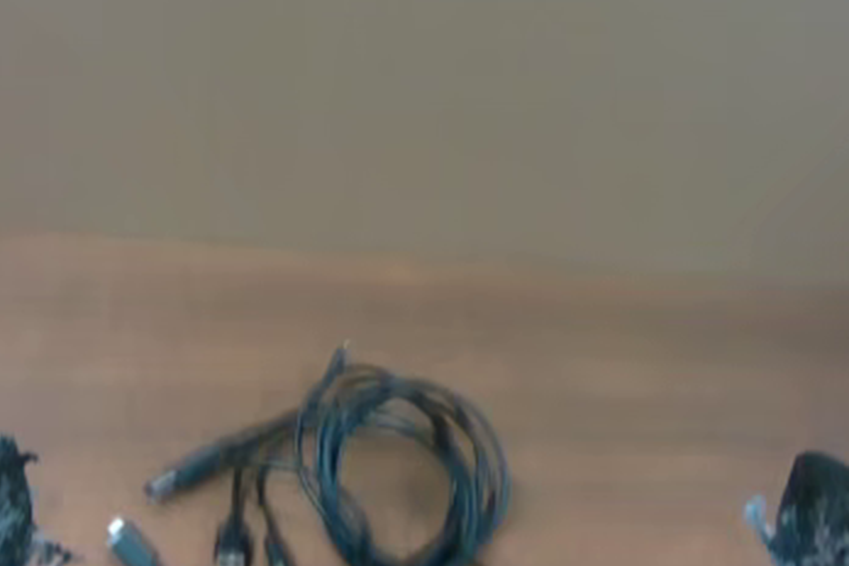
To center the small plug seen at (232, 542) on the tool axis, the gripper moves 7.9cm to the left and 21.2cm down.
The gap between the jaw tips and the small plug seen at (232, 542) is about 28.5cm.
